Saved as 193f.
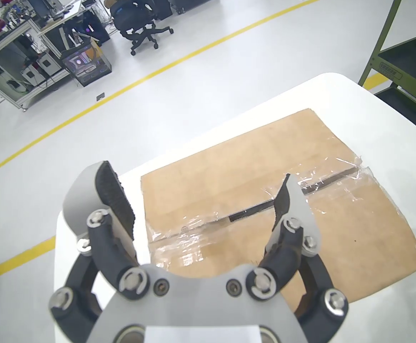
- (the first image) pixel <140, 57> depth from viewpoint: 2.20 m
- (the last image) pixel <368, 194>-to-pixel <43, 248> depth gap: 0.96 m
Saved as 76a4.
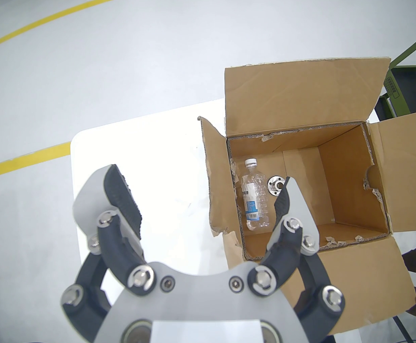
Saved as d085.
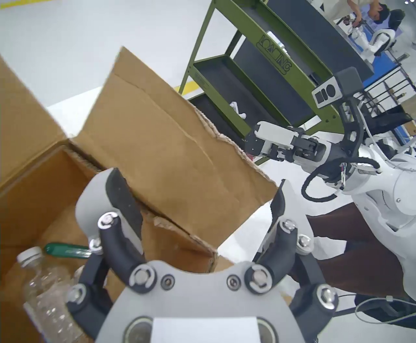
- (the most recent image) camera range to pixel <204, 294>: 0.06 m
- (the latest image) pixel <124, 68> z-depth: 0.15 m
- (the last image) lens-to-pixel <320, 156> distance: 0.22 m
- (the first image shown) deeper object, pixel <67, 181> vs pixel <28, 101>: Pixel <28, 101>
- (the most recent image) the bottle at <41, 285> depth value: 0.23 m
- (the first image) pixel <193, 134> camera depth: 1.36 m
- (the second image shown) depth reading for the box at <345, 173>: 0.39 m
